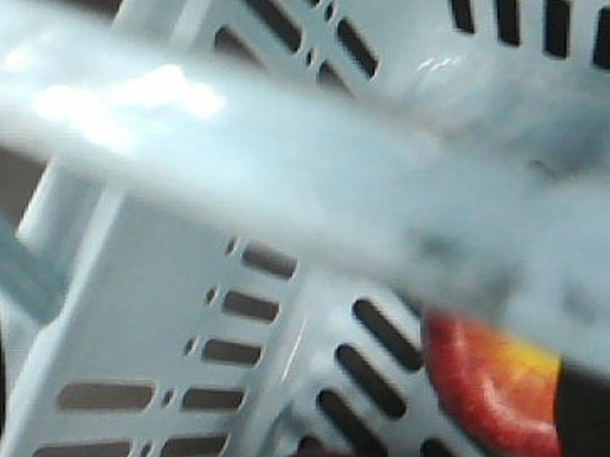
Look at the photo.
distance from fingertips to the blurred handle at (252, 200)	50mm.
